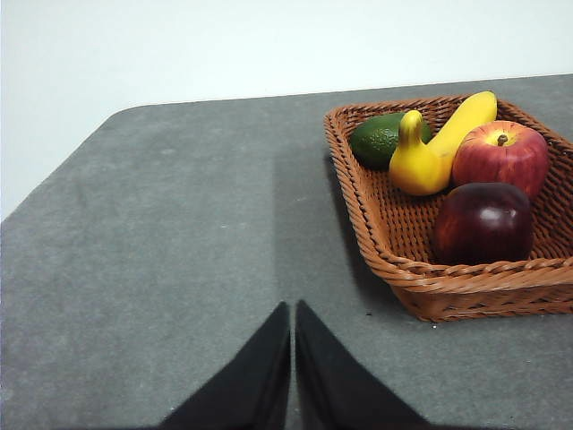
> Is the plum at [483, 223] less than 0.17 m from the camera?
no
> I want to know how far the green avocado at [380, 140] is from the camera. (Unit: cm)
40.2 cm
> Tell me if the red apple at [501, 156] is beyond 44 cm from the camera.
no
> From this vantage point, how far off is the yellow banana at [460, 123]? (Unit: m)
0.385 m
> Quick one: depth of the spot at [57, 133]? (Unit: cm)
71.7 cm
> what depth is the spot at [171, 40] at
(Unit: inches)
25.6 in
